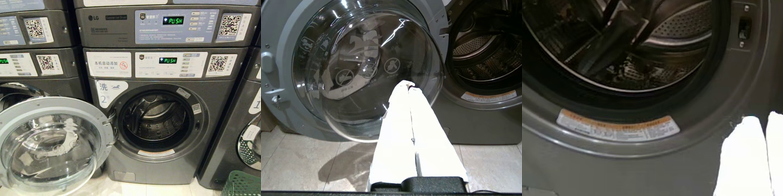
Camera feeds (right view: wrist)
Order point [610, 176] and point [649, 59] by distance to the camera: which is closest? point [610, 176]
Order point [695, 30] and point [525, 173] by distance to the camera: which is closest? point [525, 173]
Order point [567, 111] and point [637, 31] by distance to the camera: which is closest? point [567, 111]
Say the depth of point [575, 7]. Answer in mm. 1169
